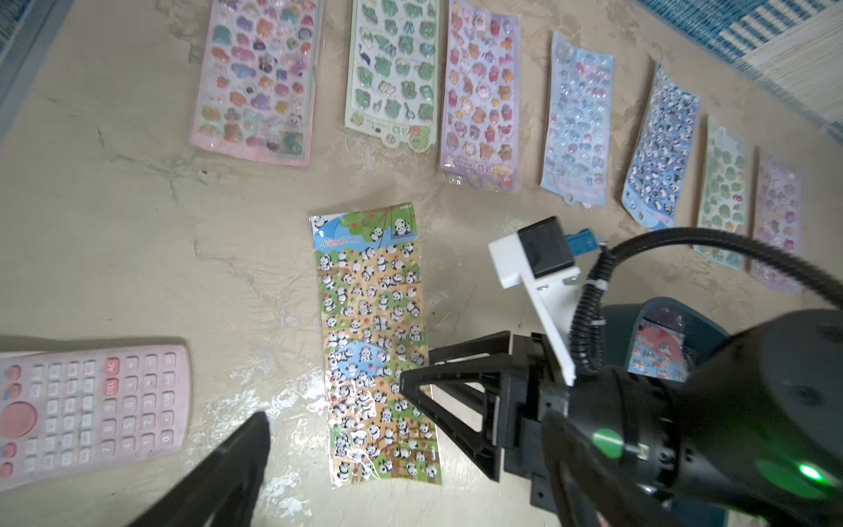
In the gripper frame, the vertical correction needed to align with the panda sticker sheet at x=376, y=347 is 11 cm down.
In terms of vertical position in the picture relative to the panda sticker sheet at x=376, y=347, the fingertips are further down.
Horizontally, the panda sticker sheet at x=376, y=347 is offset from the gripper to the left.
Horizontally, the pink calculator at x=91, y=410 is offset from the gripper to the left.
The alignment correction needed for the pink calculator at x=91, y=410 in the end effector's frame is 22 cm left and 10 cm down.
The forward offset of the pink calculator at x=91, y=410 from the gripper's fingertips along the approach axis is 8 cm.
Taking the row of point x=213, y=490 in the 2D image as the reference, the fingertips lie above it.
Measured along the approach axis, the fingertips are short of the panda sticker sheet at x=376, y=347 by 15 cm.
